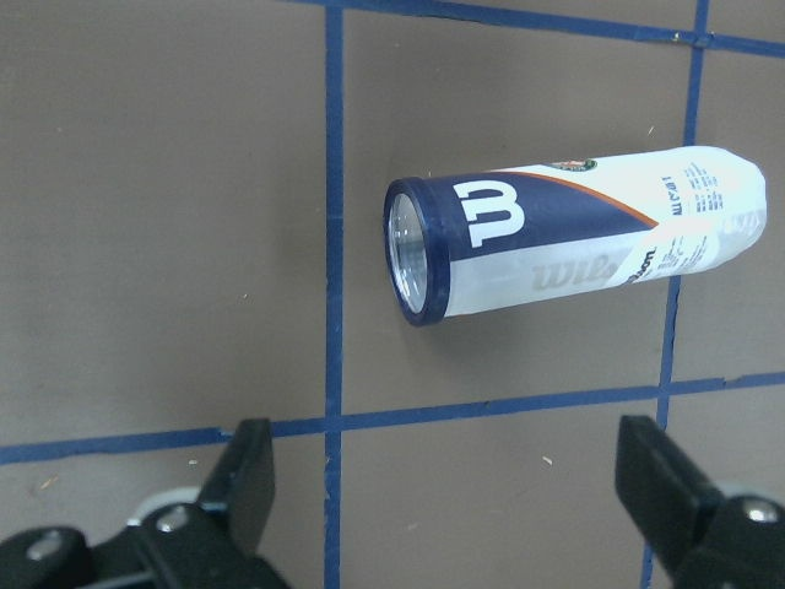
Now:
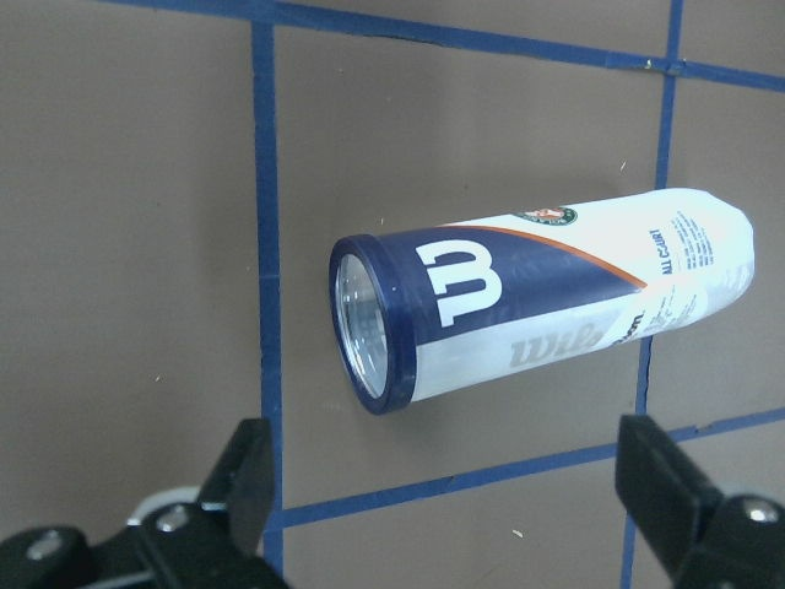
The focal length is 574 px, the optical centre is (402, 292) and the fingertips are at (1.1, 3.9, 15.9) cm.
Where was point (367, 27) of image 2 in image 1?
[420, 9]
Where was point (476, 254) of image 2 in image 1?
[504, 191]
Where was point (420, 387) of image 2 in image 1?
[453, 299]
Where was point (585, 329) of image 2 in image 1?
[600, 260]
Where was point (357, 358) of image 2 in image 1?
[404, 284]
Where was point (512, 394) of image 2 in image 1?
[543, 329]
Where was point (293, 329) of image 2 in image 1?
[354, 262]
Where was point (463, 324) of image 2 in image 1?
[490, 247]
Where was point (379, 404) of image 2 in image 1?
[419, 317]
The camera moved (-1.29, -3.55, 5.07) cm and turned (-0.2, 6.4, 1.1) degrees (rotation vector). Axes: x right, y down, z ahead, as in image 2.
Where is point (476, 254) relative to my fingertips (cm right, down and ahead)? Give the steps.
In image 1: (504, 191)
Lens distortion: small
Corrected for the turn = (504, 191) rotated by (0.2, -6.4, -1.1) degrees = (437, 189)
Disparity in y = 189 − 254 = -65 px
Pixels from centre = 189 − 292 = -103 px
Depth = (focal length × move down − pixels from centre × move ahead) / disparity = (574 × (-3.55) − (-103) × 5.07) / (-65) = (-2037.7 − (-522.21)) / (-65) = -1515.49 / (-65) = 23.3 cm
Right of the camera = (x − centre x) × depth / focal length = (476 − 402) × 23.3 / 574 = 3.0 cm
Down from the camera = (y − centre y) × depth / focal length = (254 − 292) × 23.3 / 574 = -1.5 cm
Offset = (right, down, depth) − fingertips = (3.0, -1.5, 23.3) − (1.1, 3.9, 15.9) = (1.9, -5.4, 7.4) cm
Between the fingers? no
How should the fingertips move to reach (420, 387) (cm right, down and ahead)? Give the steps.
In image 1: (453, 299)
Lens distortion: small
Corrected for the turn = (453, 299) rotated by (0.2, -6.4, -1.1) degrees = (389, 297)
Disparity in y = 297 − 387 = -90 px
Pixels from centre = 297 − 292 = 5 px
Depth = (focal length × move down − pixels from centre × move ahead) / disparity = (574 × (-3.55) − 5 × 5.07) / (-90) = (-2037.7 − 25.35) / (-90) = -2063.05 / (-90) = 22.9 cm
Right of the camera = (x − centre x) × depth / focal length = (420 − 402) × 22.9 / 574 = 0.7 cm
Down from the camera = (y − centre y) × depth / focal length = (387 − 292) × 22.9 / 574 = 3.8 cm
Offset = (right, down, depth) − fingertips = (0.7, 3.8, 22.9) − (1.1, 3.9, 15.9) = (-0.4, -0.1, 7.0) cm
Between the fingers? no
